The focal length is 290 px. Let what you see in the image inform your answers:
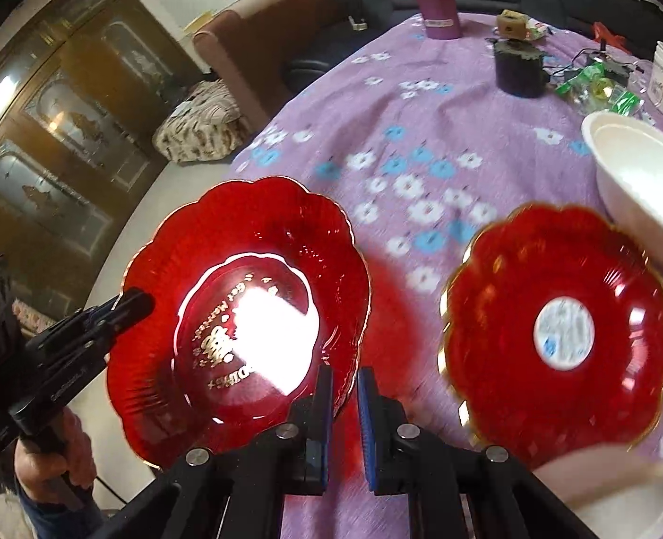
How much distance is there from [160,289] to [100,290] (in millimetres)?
2757

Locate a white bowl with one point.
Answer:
[652, 194]

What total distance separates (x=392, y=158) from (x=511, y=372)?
201 millimetres

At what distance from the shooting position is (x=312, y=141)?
0.286 meters

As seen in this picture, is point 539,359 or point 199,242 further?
point 199,242

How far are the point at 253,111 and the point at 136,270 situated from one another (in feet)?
4.323

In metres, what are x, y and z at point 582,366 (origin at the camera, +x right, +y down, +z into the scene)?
(0.154, 0.054, 0.120)

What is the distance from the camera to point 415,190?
22.3 centimetres

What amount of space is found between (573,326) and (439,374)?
0.096m

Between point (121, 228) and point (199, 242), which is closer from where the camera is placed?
point (199, 242)

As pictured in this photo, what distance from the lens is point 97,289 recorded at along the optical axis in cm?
212.5

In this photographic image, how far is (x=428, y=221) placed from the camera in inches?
8.12

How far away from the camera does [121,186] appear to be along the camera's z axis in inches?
89.37

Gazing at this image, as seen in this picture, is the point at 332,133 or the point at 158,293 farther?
the point at 332,133

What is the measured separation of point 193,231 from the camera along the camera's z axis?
0.682ft

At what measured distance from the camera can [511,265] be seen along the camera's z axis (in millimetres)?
157

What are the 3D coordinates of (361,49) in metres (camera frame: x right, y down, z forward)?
(0.046, -0.376, 0.387)

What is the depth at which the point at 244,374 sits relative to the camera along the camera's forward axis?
0.574 ft
